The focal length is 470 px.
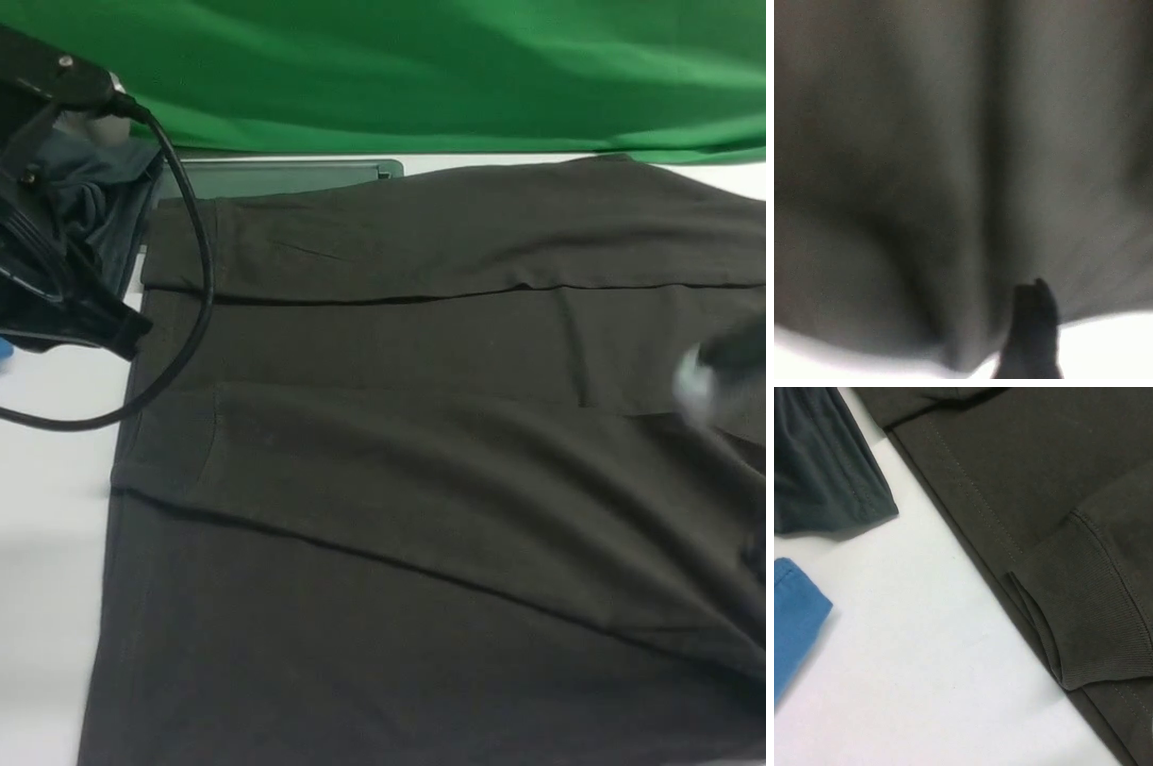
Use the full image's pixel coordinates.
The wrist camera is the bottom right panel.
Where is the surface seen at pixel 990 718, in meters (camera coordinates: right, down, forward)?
(0.015, 0.080, 0.267)

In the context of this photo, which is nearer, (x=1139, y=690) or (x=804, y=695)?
(x=1139, y=690)

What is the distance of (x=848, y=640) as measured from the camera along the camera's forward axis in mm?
288

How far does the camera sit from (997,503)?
0.28 m

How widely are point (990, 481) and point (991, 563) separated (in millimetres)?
50

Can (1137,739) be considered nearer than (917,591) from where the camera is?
Yes

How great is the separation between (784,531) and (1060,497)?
0.16 meters

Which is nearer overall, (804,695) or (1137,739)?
(1137,739)

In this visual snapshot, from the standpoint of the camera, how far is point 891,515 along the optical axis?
0.29 m

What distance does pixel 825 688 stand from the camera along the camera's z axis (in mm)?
286

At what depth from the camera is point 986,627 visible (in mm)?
274

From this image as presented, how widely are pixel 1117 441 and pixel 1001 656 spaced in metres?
0.14

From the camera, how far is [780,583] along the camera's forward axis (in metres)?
0.28

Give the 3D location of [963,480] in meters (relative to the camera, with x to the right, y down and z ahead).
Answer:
(0.000, -0.058, 0.287)

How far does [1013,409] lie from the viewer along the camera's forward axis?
0.29 metres

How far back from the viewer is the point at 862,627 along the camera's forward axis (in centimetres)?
28.7

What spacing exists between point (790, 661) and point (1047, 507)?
6.53 inches
